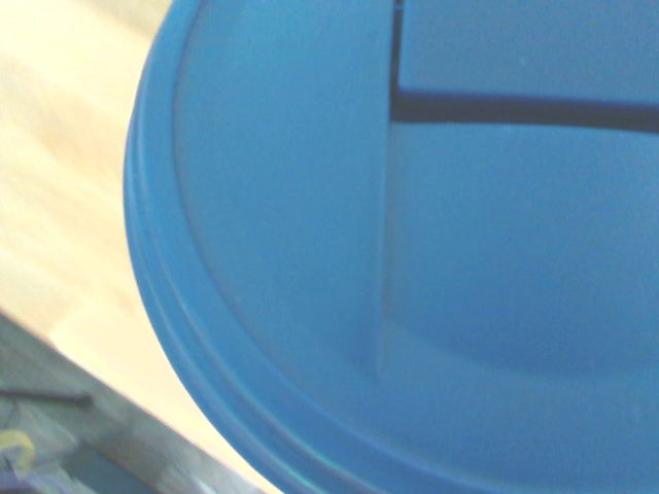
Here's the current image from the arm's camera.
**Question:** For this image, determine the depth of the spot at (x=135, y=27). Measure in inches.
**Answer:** 17.0in

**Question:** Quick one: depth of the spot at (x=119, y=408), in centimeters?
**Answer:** 147.0cm

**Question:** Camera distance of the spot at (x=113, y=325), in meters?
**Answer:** 0.390m

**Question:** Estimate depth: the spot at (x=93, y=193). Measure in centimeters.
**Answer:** 40.7cm

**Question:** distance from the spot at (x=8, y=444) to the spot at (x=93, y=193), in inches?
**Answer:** 51.3in

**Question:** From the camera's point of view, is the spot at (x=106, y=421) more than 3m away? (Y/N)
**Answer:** N

